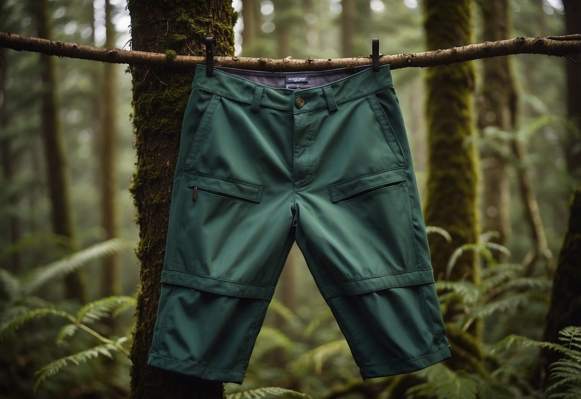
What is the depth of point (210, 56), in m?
1.875
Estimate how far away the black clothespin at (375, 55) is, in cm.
196.5
